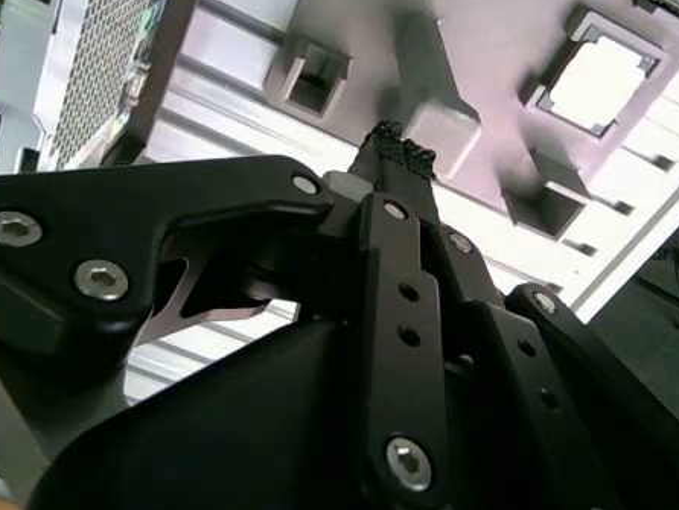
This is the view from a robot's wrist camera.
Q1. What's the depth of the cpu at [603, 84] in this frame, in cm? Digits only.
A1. 33.8

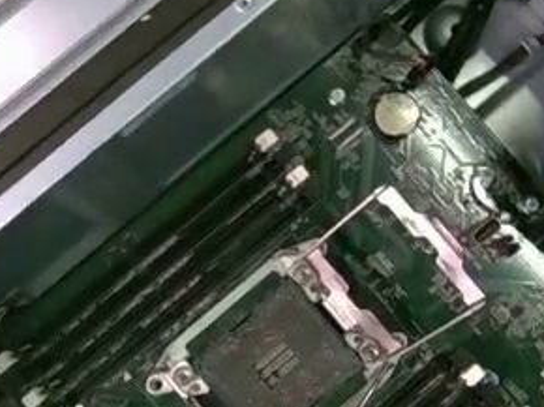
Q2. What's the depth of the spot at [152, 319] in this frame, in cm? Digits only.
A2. 32.9

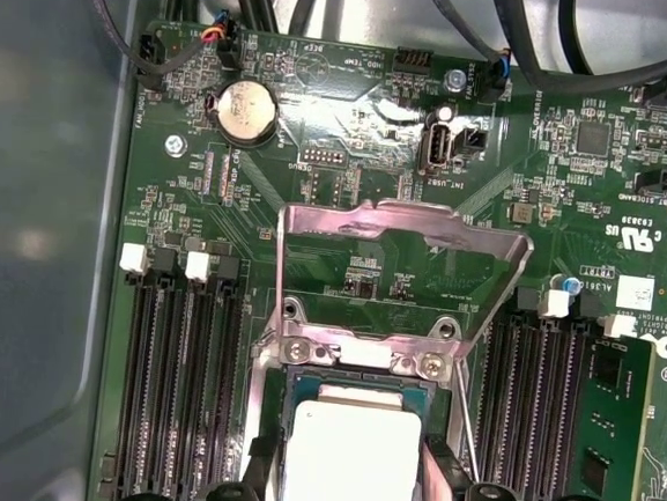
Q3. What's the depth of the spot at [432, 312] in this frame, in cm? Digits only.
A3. 16.2

